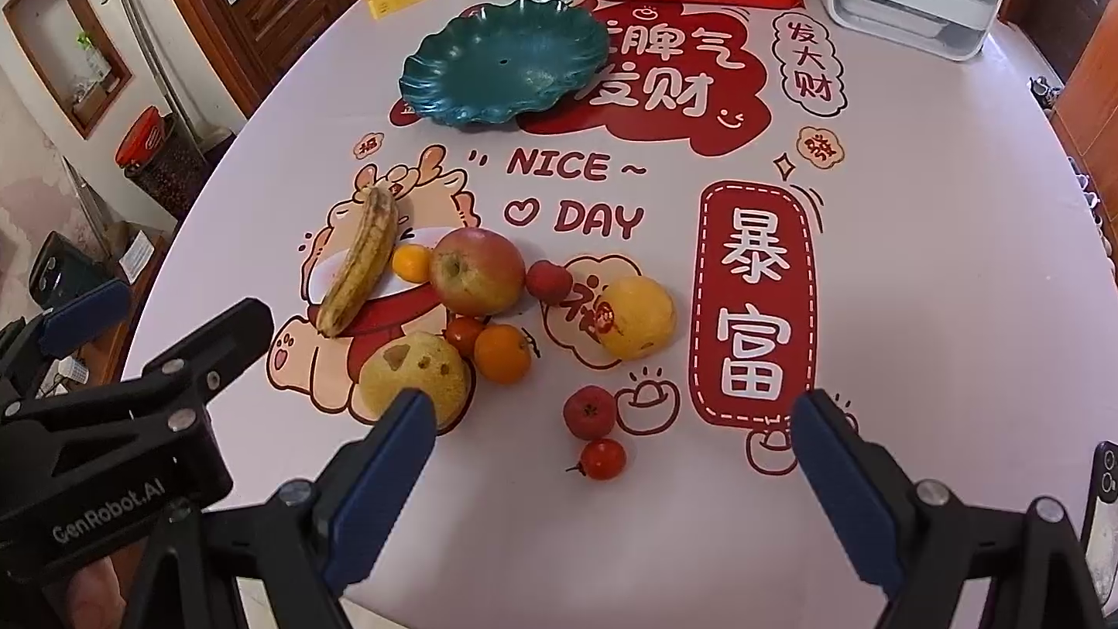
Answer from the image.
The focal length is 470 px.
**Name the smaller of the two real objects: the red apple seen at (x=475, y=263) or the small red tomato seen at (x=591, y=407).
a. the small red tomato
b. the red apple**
a

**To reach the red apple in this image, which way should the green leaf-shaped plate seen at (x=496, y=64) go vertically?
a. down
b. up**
a

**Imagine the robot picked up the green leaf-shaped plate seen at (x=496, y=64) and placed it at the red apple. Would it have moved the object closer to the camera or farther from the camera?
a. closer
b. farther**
a

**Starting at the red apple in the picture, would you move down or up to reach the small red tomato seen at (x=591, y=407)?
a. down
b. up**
a

